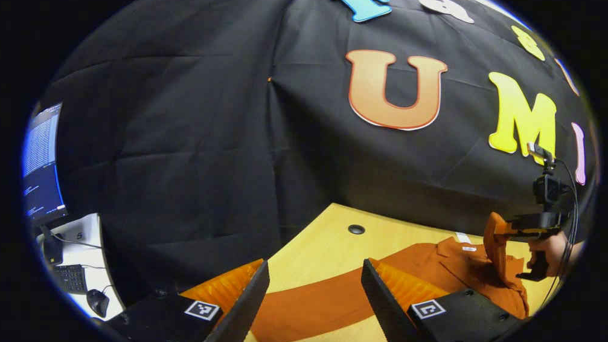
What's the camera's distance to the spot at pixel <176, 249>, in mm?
540 mm
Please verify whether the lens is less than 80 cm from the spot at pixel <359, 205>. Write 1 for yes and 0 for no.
1
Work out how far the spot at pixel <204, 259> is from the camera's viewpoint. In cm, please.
59.6 cm
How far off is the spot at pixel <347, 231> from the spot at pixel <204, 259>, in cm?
54.6 cm
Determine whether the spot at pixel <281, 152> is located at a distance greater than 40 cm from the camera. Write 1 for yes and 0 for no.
1
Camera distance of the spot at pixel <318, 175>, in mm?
681 mm
